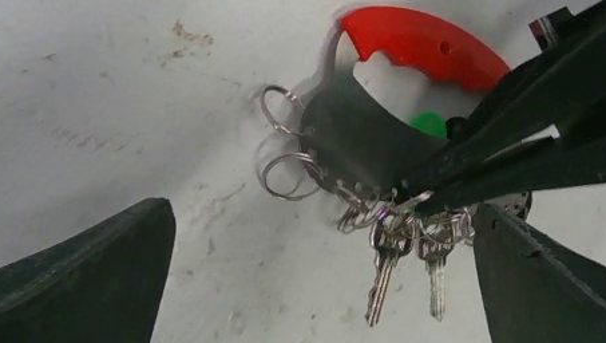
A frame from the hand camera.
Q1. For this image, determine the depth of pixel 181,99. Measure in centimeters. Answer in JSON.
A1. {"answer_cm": 20.5}

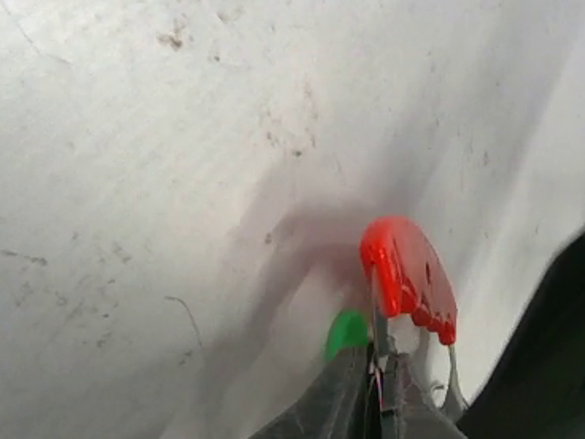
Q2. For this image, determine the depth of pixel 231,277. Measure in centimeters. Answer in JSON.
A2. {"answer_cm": 16.0}

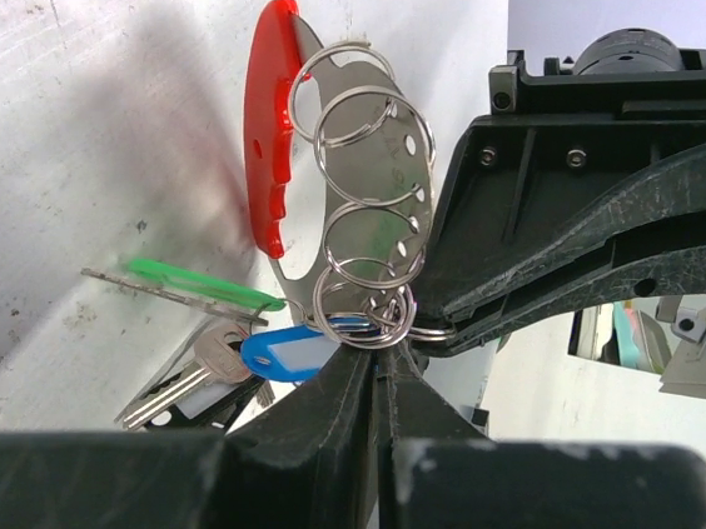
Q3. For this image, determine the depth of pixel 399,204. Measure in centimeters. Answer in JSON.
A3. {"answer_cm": 14.1}

